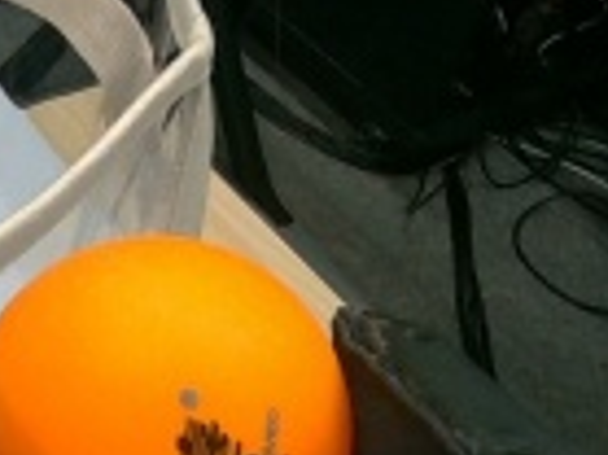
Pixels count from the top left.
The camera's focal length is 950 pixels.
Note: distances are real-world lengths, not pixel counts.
How long would a straight line from the spot at (338, 260) to the spot at (478, 129) be? Round it. Answer: About 41 cm, straight-line.
How far away does the spot at (500, 32) sit from the point where this was shot? Round it. Answer: Looks like 178 cm.
Let me know the depth of the spot at (387, 207). Round it. Answer: Looks like 167 cm.
